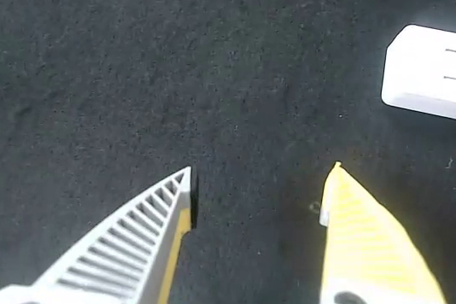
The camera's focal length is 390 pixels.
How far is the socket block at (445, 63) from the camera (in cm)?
15.3
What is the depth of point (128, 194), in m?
0.178
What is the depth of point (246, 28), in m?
0.191
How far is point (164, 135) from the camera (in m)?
0.183
